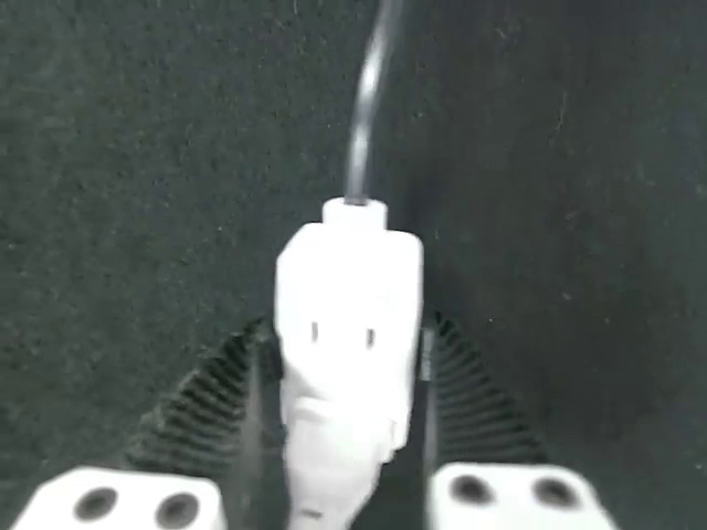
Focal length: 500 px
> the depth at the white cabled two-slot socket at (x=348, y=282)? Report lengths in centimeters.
11.1
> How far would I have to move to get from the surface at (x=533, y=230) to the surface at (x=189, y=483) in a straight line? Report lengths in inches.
4.2
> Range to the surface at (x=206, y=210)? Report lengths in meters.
0.124
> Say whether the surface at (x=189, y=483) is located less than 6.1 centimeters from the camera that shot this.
Nope.
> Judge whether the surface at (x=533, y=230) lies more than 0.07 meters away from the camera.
Yep.
